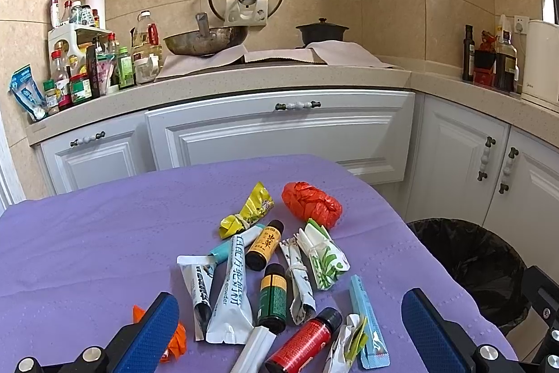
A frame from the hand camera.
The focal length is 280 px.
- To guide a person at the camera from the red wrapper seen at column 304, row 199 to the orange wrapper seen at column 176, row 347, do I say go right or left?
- left
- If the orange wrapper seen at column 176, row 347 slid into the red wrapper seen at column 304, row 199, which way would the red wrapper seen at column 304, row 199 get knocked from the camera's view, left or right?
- right
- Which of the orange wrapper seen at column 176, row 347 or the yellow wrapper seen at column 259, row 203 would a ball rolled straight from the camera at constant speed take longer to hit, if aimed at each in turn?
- the yellow wrapper
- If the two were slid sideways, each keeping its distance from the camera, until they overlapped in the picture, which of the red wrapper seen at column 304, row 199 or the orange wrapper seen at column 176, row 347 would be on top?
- the orange wrapper
